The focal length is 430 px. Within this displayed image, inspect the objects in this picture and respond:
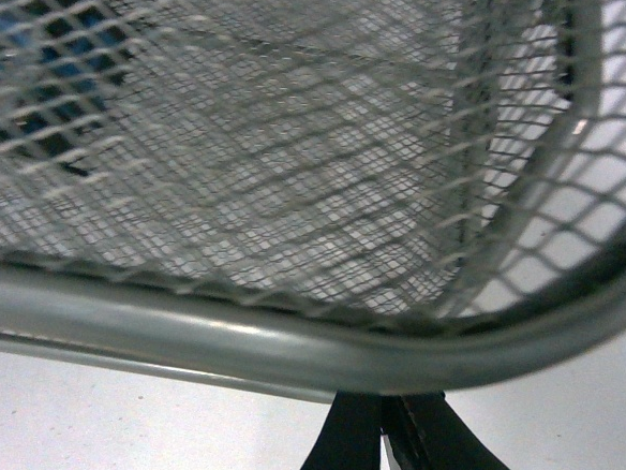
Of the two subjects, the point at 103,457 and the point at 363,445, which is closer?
the point at 363,445

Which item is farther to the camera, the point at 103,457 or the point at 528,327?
the point at 103,457

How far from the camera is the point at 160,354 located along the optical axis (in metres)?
0.061

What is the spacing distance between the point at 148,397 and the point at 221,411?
3.2 cm

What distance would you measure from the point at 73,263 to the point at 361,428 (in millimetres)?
51

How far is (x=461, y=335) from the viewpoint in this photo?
0.203ft

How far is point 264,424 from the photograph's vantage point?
17.9 centimetres

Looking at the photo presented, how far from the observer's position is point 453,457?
61 mm

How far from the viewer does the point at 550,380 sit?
0.180m

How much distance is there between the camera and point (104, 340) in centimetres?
6.1

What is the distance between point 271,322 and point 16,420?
0.601 feet

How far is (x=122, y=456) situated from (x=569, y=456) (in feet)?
0.615

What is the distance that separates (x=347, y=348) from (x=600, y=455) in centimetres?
17.9

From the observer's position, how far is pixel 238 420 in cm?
18.0

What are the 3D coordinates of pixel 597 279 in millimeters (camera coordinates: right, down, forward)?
(43, 7, 64)

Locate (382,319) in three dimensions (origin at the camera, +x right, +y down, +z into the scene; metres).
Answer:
(0.010, 0.013, 0.064)

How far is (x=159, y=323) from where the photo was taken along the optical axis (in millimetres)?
60

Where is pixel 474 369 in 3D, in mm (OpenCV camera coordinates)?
(23, 19, 60)

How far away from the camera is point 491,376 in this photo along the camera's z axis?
2.36 inches
